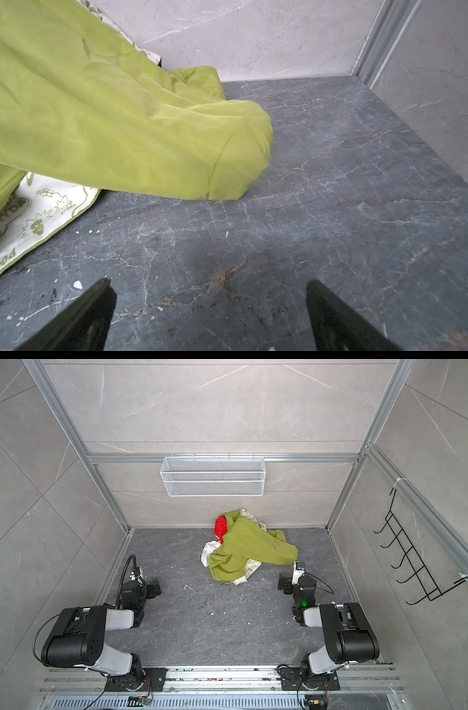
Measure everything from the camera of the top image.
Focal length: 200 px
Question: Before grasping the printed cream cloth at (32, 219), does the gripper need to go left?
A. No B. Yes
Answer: B

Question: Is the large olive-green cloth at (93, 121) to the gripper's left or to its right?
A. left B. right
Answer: A

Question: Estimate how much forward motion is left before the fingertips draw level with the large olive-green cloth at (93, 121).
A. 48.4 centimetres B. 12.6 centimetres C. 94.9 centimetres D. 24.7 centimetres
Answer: B

